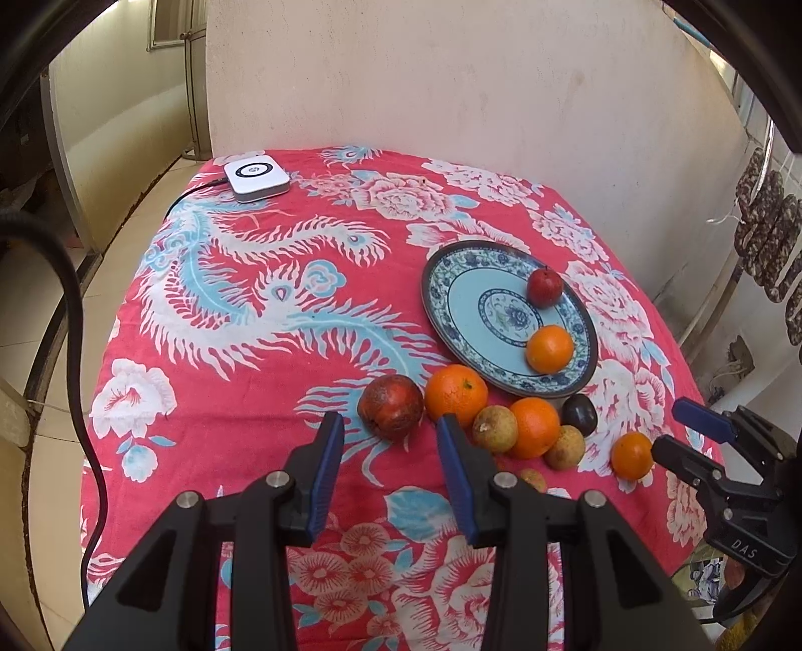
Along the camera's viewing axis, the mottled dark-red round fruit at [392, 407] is 13.6 cm out.
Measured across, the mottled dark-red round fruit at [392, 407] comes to 3.1 cm.
